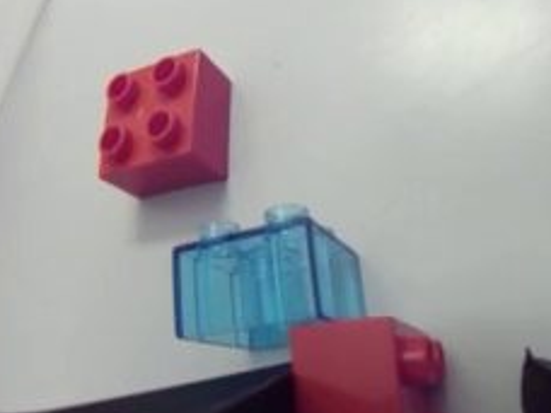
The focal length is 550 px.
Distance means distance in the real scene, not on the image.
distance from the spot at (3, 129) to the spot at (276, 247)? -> It comes to 159mm.
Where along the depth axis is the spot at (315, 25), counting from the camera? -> Its depth is about 154mm.
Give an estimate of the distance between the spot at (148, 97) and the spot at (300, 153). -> approx 45mm
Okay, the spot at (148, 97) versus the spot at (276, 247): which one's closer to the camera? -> It's the spot at (276, 247).
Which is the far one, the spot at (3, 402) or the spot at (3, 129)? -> The spot at (3, 129) sits farther back.
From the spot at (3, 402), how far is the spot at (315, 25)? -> Around 160mm, point to point.
